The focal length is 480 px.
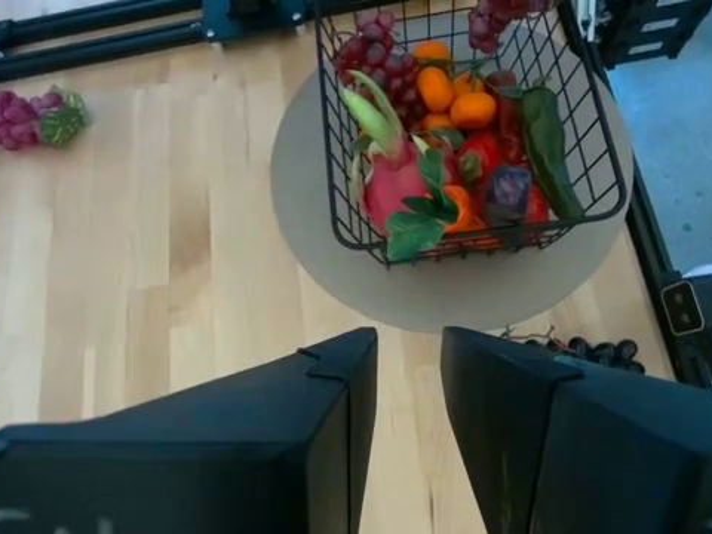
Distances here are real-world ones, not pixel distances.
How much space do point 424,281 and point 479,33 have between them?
242 millimetres

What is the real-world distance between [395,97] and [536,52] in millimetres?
193

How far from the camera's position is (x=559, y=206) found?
41.4 cm

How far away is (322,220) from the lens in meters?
0.517

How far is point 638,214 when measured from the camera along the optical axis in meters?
0.470

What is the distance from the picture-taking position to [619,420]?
1.88 inches

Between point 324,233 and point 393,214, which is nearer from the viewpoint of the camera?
point 393,214

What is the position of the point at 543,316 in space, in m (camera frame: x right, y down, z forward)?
(0.178, 0.047, 0.450)

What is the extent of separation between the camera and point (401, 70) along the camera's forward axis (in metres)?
0.456

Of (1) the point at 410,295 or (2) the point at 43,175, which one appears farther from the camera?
(2) the point at 43,175

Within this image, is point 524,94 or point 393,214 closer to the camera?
point 393,214

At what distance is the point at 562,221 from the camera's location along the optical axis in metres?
0.369

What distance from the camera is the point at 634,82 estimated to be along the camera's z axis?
1.299 m

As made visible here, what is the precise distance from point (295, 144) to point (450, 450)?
36.3 cm

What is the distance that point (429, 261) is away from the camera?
0.485 m

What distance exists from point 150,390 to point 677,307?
495 millimetres

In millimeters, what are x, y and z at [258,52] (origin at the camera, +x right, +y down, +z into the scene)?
(-122, -271, 610)

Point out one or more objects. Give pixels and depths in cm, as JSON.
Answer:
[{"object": "pink dragon fruit", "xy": [392, 171], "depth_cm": 41.0}]
